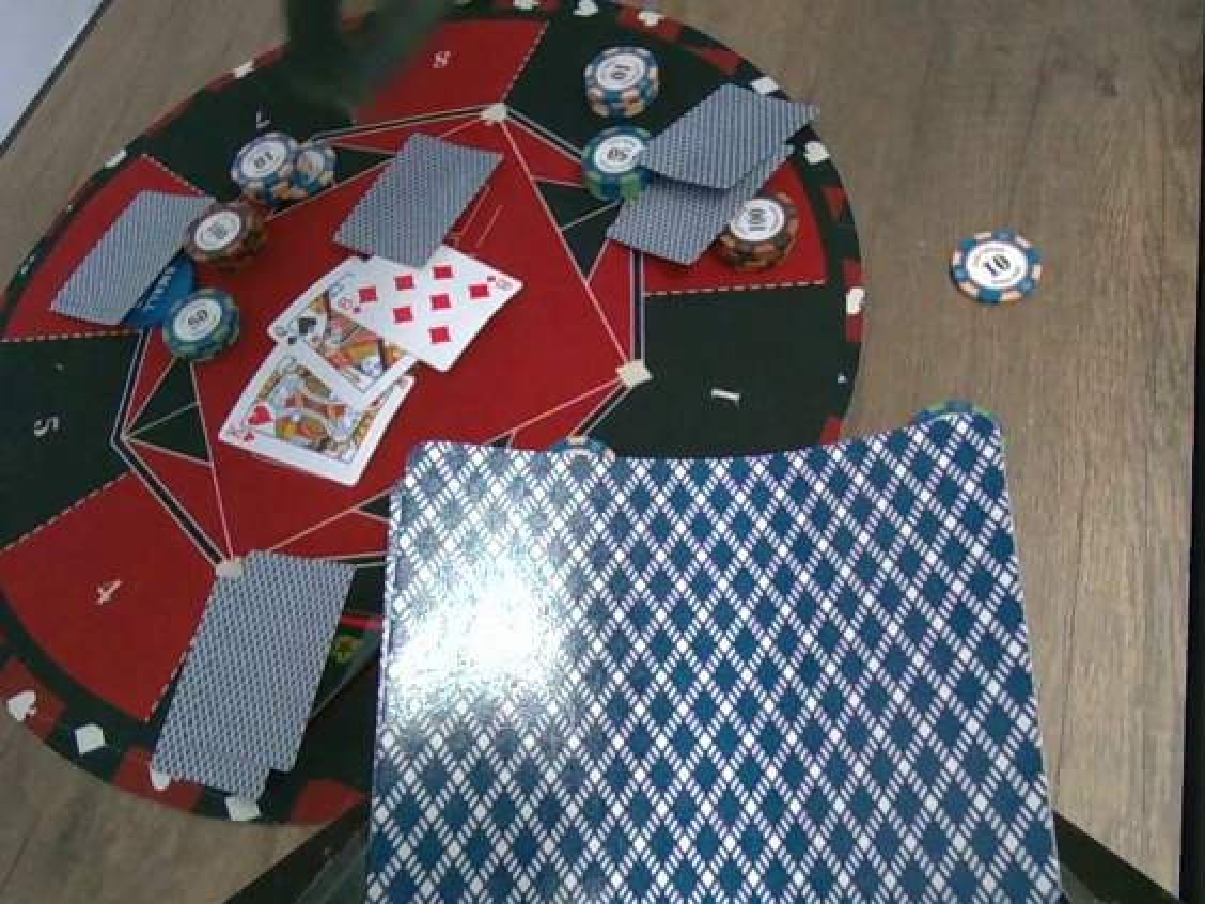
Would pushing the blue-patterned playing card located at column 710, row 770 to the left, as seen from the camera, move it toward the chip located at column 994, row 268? no
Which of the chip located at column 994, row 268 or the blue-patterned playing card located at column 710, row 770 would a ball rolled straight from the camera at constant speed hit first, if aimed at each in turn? the blue-patterned playing card
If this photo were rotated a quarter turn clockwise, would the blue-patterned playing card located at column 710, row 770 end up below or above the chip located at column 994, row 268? above
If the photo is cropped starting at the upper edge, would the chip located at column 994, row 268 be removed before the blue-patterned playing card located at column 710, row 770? yes
